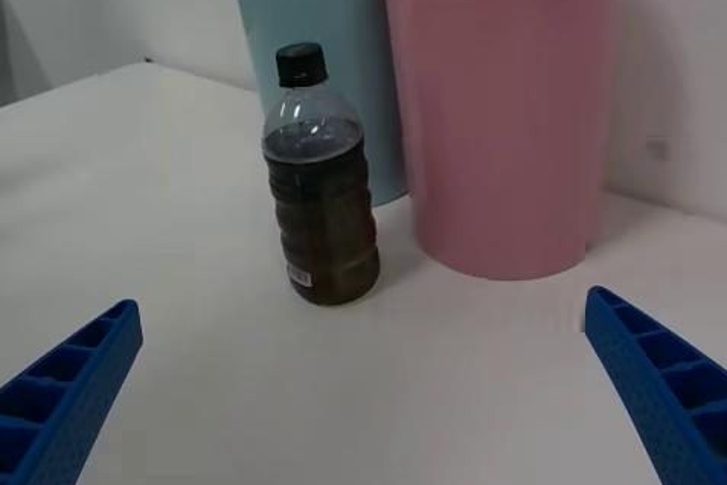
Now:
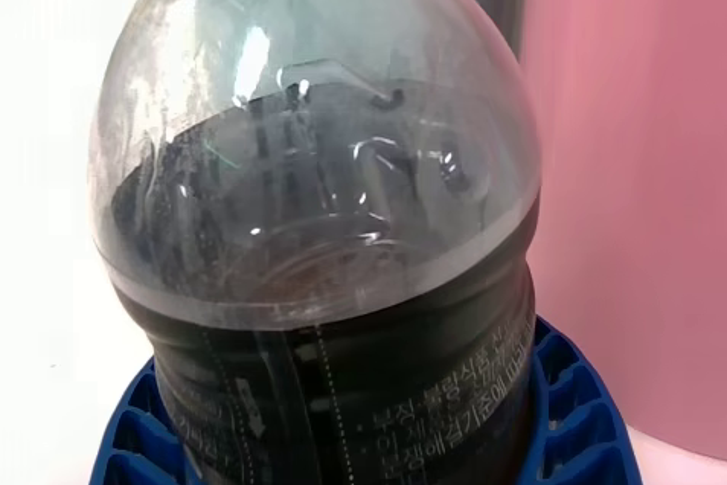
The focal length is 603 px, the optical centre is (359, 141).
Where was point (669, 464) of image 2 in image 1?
[466, 279]
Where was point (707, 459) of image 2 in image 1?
[483, 277]
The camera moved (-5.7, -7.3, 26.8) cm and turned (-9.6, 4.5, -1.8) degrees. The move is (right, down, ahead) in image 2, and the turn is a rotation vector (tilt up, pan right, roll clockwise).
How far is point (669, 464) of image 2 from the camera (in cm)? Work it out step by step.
Same point in image 1: (466, 279)
Lens distortion: small
Corrected for the turn = (466, 279) rotated by (9.6, -4.5, 1.8) degrees = (413, 177)
Shift in y = 177 - 464 = -287 px
Pixels from centre = 177 - 141 = 36 px
Depth = (focal length · move down - pixels from centre · move ahead) / shift = (603 · (-7.3) - 36 · 26.8) / (-287) = (-4401.9 - 964.8) / (-287) = -5366.7 / (-287) = 18.7 cm
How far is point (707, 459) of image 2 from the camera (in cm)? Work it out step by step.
Same point in image 1: (483, 277)
Lens distortion: small
Corrected for the turn = (483, 277) rotated by (9.6, -4.5, 1.8) degrees = (429, 176)
Shift in y = 176 - 459 = -283 px
Pixels from centre = 176 - 141 = 35 px
Depth = (focal length · move down - pixels from centre · move ahead) / shift = (603 · (-7.3) - 35 · 26.8) / (-283) = (-4401.9 - 938) / (-283) = -5339.9 / (-283) = 18.9 cm
